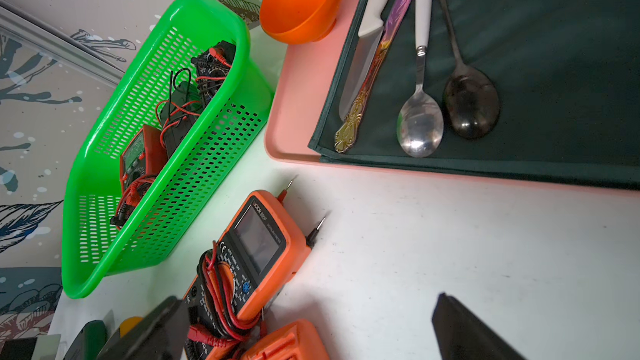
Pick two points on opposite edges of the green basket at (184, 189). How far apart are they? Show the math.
Real size: about 36.8 cm
Edge pixels: (63, 286), (244, 26)
Apparent size = sqrt((244 - 63)^2 + (286 - 26)^2) = 317 px
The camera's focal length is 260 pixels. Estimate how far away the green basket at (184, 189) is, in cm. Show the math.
Distance = focal length * real size / apparent size = 260 * 36.8 / 317 = 30.2 cm
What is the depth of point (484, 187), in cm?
19.5
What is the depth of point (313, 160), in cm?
28.4
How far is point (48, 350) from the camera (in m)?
0.288
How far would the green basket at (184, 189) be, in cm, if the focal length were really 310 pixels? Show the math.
Distance = focal length * real size / apparent size = 310 * 36.8 / 317 = 36.0 cm
